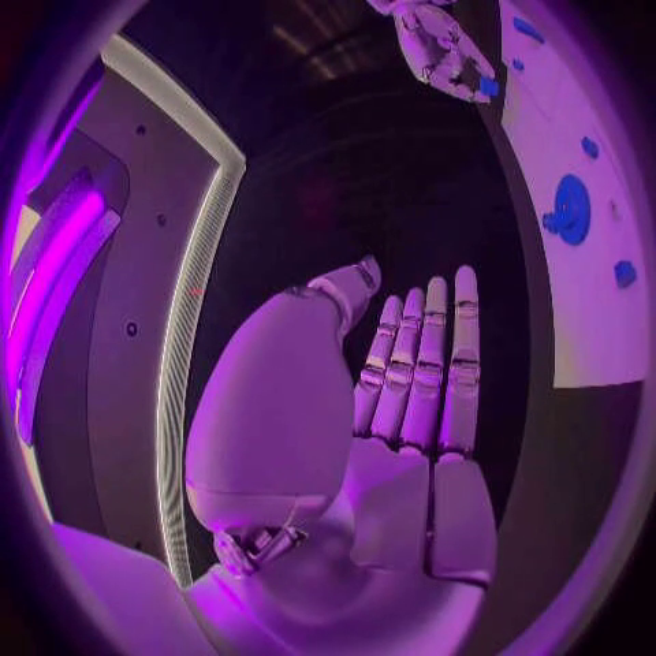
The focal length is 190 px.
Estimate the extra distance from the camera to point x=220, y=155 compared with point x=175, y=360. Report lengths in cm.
23.8 centimeters
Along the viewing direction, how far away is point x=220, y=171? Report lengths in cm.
112.0 centimeters
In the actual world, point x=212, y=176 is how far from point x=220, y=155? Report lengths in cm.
19.9 centimeters
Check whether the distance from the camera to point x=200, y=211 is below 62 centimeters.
no
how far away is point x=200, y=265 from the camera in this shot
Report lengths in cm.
101.0 centimeters
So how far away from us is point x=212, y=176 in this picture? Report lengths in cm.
109.4 centimeters
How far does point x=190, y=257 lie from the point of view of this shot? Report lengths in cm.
97.9 centimeters
